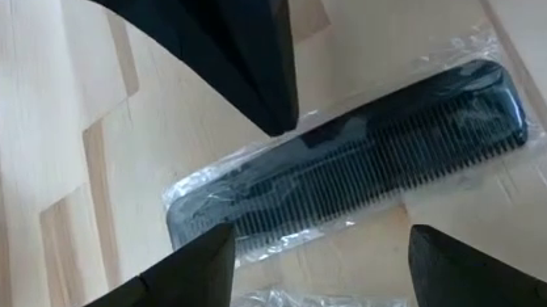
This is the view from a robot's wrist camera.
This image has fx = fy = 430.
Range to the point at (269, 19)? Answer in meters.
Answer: 0.102
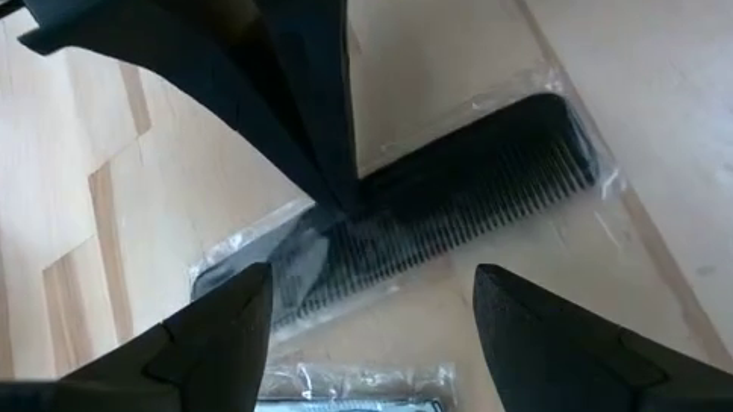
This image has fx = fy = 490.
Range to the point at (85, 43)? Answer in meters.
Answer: 0.093
